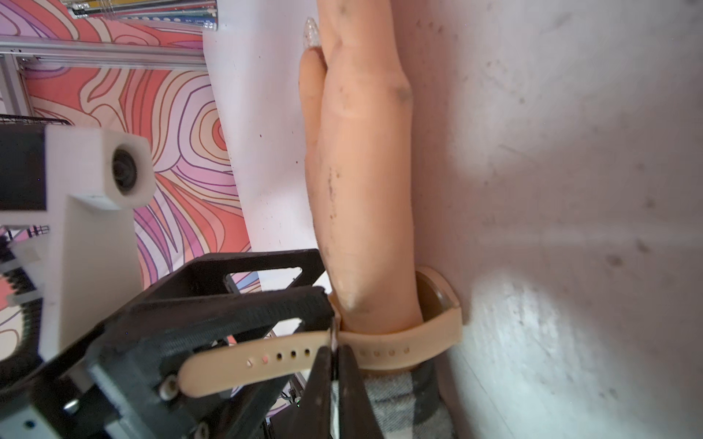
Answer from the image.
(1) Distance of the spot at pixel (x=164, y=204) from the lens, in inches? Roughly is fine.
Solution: Estimated at 24 in.
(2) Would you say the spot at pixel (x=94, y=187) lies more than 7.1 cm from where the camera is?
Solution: yep
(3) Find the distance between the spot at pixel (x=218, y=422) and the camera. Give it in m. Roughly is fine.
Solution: Somewhere near 0.10 m.
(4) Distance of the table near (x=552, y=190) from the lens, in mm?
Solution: Maybe 70 mm.
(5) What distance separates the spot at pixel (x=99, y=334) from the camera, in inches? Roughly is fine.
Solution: Estimated at 4 in.
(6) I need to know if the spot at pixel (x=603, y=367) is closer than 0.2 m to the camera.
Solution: yep
